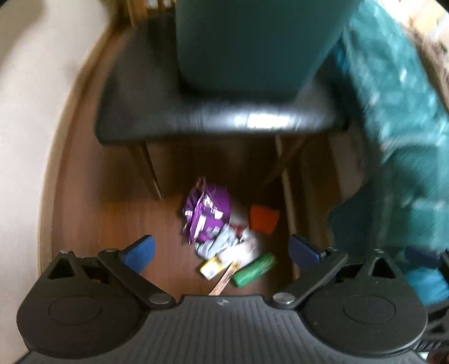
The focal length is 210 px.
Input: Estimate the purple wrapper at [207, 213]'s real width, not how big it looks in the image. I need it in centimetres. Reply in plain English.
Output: In reality, the purple wrapper at [207, 213] is 14.7 cm wide.
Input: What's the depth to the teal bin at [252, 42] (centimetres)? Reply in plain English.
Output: The teal bin at [252, 42] appears at a camera distance of 17.8 cm.
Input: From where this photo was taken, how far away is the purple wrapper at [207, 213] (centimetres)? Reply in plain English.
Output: The distance between the lens and the purple wrapper at [207, 213] is 63.5 cm.
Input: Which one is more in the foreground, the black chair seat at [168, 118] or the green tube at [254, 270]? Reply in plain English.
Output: Between the black chair seat at [168, 118] and the green tube at [254, 270], the one closer to the camera is the black chair seat.
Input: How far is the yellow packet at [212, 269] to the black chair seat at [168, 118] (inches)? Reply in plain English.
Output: As the crow flies, the yellow packet at [212, 269] to the black chair seat at [168, 118] is 20.0 in.
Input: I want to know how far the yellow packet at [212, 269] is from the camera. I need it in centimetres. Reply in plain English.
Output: In this image, the depth of the yellow packet at [212, 269] is roughly 62.1 cm.
